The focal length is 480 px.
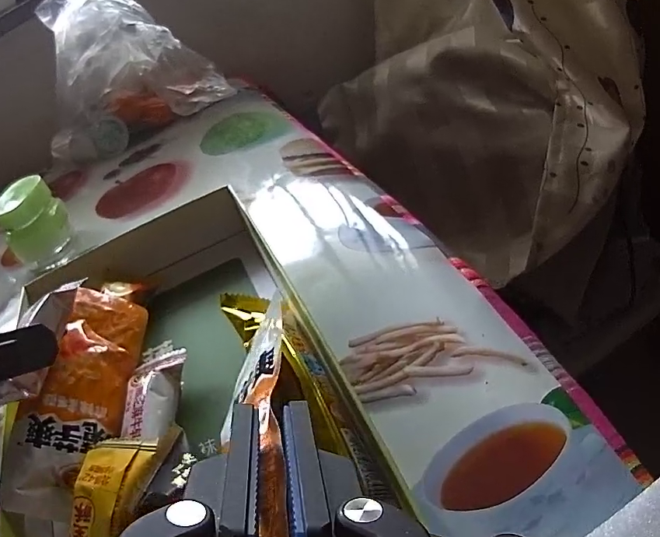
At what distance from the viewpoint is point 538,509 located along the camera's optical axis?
137mm

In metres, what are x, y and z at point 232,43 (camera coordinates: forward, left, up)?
(0.609, 0.127, 0.316)

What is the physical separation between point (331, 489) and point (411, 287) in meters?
0.153

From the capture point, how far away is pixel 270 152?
1.238 ft

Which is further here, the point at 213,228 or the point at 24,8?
the point at 24,8

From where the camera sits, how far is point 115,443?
0.548 feet

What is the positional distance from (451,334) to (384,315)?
0.110 ft

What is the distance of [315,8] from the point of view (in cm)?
62.4

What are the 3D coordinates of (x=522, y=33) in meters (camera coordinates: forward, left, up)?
(0.449, -0.217, 0.254)

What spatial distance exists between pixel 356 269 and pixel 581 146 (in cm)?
37.8

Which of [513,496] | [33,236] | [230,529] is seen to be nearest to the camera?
[230,529]

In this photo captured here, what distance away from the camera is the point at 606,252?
570mm

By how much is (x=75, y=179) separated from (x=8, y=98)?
205 millimetres

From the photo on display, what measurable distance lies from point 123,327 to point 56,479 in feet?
0.289

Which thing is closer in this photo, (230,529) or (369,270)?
(230,529)

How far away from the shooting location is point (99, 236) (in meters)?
0.356

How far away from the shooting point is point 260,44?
0.624 metres

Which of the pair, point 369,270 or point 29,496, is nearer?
point 29,496

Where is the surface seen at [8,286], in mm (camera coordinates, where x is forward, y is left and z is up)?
(341, 272, -13)

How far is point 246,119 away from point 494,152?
28.5 centimetres

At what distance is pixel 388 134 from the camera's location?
0.591m

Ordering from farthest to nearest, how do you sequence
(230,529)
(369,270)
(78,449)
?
(369,270)
(78,449)
(230,529)

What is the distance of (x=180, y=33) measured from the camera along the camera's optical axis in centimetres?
57.7
